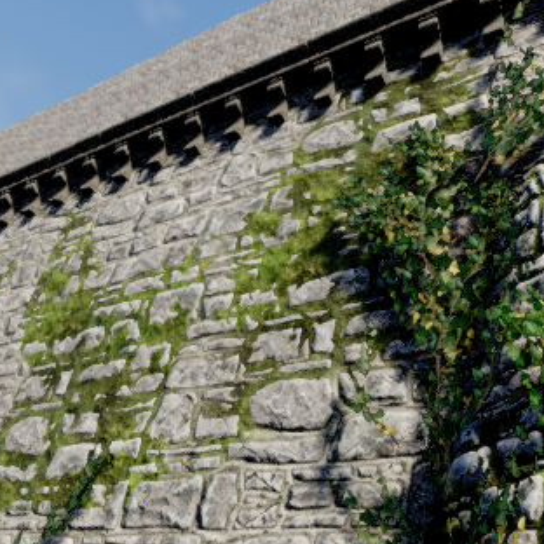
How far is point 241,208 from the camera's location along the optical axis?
10102 millimetres

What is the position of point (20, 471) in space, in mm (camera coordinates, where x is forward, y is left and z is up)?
(9015, 3919, -3191)

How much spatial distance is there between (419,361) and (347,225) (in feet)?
9.04

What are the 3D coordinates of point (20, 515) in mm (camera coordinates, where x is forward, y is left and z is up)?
(8385, 3700, -3644)

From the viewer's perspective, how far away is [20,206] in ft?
50.8

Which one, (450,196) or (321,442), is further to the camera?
(450,196)

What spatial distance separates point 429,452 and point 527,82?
570 centimetres

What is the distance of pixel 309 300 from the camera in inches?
307

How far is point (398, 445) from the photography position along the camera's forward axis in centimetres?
517

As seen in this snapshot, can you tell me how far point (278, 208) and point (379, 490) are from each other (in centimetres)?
528

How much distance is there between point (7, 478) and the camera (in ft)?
29.8

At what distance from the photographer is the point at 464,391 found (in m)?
5.42

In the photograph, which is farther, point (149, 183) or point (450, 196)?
point (149, 183)

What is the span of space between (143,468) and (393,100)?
694 cm

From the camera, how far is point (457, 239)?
702cm

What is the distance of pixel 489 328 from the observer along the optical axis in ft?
18.2

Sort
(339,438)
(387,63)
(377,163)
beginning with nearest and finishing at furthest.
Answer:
(339,438), (377,163), (387,63)

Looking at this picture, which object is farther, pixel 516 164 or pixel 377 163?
pixel 377 163

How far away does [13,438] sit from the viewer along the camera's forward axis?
380 inches

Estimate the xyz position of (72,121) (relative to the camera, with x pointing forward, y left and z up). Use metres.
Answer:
(15.50, 4.79, 3.56)

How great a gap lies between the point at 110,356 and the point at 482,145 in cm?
657

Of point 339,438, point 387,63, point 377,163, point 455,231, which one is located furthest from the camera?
point 387,63

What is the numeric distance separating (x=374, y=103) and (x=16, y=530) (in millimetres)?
8706
